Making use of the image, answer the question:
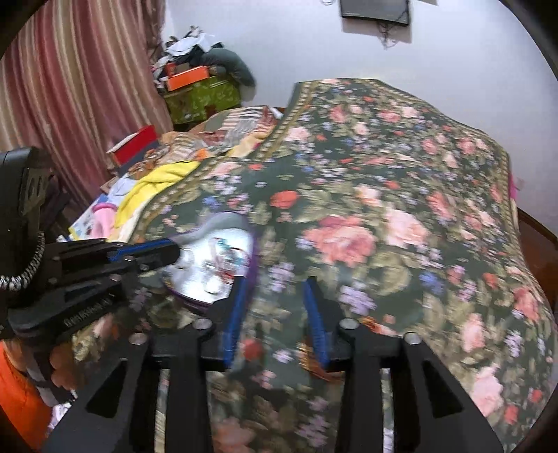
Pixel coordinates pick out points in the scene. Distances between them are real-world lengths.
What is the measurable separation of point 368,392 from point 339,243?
0.146 m

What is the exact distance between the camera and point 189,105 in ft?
4.072

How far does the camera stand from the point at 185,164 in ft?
1.434

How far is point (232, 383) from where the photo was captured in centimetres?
13.4

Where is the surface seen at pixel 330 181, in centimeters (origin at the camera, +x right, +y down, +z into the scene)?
(7.2, -5.9, 25.2)

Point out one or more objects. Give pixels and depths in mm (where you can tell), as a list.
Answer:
- curtain (70,87)
- blurred box (216,264): 182 mm

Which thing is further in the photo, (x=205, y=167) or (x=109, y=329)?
(x=205, y=167)

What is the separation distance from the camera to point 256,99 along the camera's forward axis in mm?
1467

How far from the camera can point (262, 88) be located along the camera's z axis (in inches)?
53.78

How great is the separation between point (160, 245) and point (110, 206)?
53.5 cm

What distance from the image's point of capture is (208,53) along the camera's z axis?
3.331 feet

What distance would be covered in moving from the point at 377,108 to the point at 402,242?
1.630 feet

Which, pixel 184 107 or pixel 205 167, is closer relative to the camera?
pixel 205 167

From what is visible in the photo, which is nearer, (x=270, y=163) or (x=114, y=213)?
(x=270, y=163)

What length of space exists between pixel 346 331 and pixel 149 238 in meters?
0.242

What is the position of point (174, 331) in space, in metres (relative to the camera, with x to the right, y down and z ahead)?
(-0.087, 0.091, 0.164)

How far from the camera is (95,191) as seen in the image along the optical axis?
1174mm

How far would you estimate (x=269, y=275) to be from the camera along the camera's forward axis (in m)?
0.195
